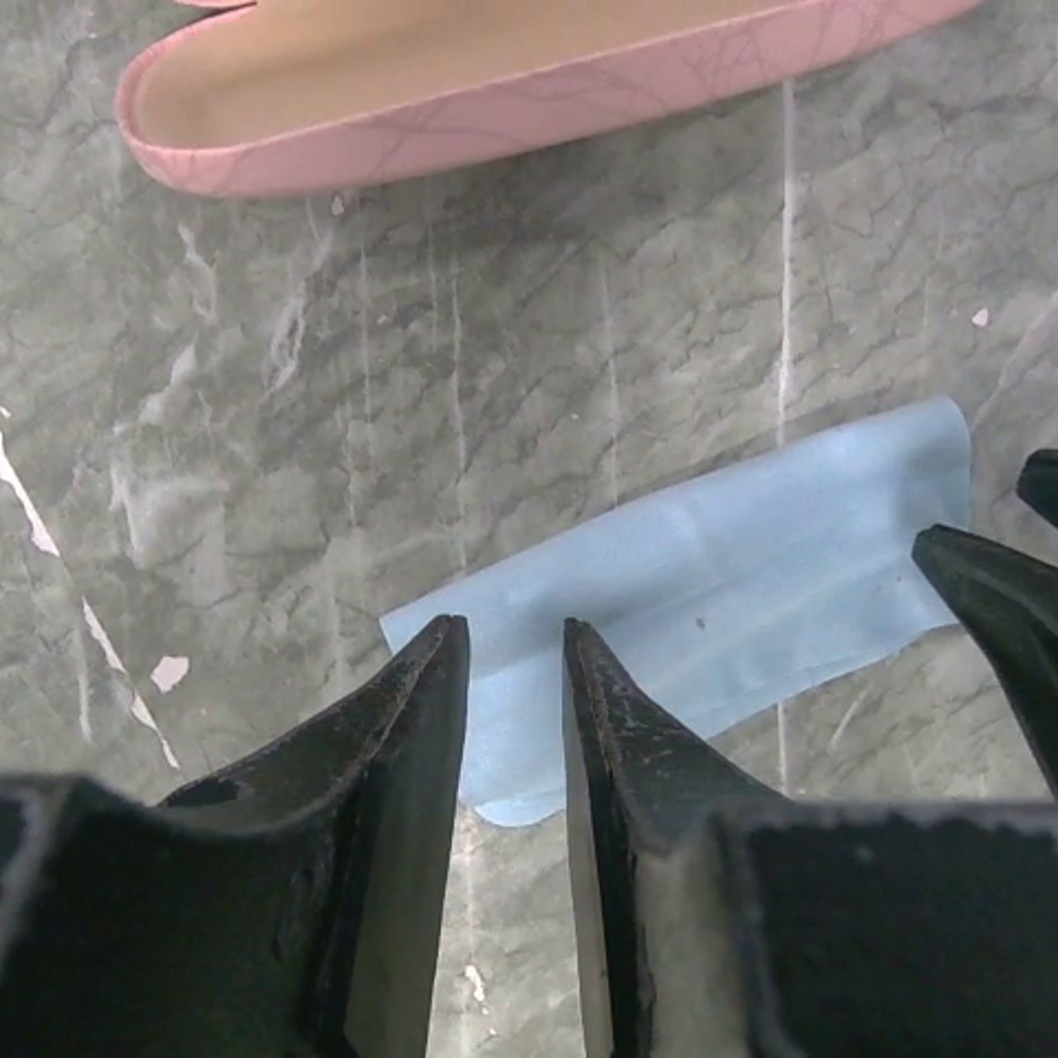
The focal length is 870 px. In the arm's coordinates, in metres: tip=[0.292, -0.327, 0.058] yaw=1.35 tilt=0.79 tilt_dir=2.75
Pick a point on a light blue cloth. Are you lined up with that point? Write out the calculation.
Light blue cloth: at (754, 583)
Where the gripper would land if it went straight down: (524, 600)
Offset right in the image ≈ 0.054 m
Offset up in the image ≈ 0.003 m
Image right, in the arm's axes = (cos(yaw), sin(yaw)) = (cos(1.35), sin(1.35)) = (0.219, 0.976)
Image up, in the arm's axes = (-sin(yaw), cos(yaw)) = (-0.976, 0.219)
Move = offset right × image right + offset up × image up = 0.054 × (0.219, 0.976) + 0.003 × (-0.976, 0.219) = (0.009, 0.053) m
New position = tip + move = (0.292, -0.327) + (0.009, 0.053) = (0.301, -0.274) m
Distance to move = √(0.009² + 0.053²) = 0.054 m
Lined up (within 0.02 m)? 0.054 ≥ 0.02, so no
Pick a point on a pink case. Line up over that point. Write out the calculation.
Pink case: at (523, 111)
Where the gripper would land if it went straight down: (524, 600)
Offset right in the image ≈ -0.006 m
Offset up in the image ≈ 0.087 m
Image right, in the arm's axes = (cos(yaw), sin(yaw)) = (cos(1.35), sin(1.35)) = (0.219, 0.976)
Image up, in the arm's axes = (-sin(yaw), cos(yaw)) = (-0.976, 0.219)
Move = offset right × image right + offset up × image up = -0.006 × (0.219, 0.976) + 0.087 × (-0.976, 0.219) = (-0.086, 0.013) m
New position = tip + move = (0.292, -0.327) + (-0.086, 0.013) = (0.206, -0.314) m
Distance to move = √((-0.086)² + 0.013²) = 0.087 m
Already lined up (within 0.02 m)? 0.087 ≥ 0.02, so no
